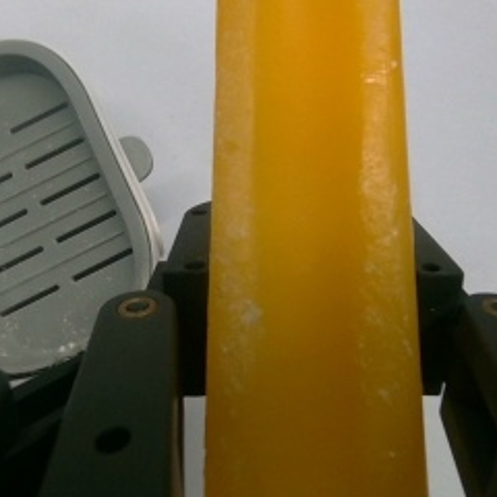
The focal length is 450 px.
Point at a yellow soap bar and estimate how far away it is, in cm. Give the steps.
Pixel: (315, 423)
Opposite edges: (212, 248), (411, 248)
Apparent span = 411 - 212 = 199 px
Real span ≈ 3.3 cm
Depth = focal length * real span / apparent span = 450 * 3.3 / 199 = 7.5 cm
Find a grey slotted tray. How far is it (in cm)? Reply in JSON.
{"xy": [17, 208], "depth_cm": 17.4}
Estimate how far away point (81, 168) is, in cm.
17.4
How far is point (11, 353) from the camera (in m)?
0.16
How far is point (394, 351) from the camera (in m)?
0.07
